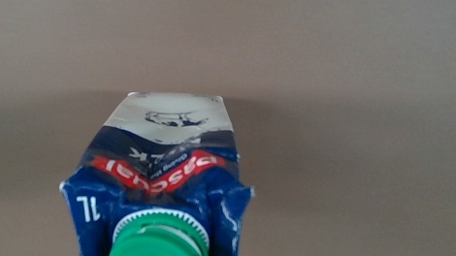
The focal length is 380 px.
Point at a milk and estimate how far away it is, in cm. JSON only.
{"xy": [162, 202], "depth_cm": 13.8}
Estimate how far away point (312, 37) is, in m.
0.38
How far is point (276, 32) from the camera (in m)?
0.38
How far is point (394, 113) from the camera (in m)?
0.40
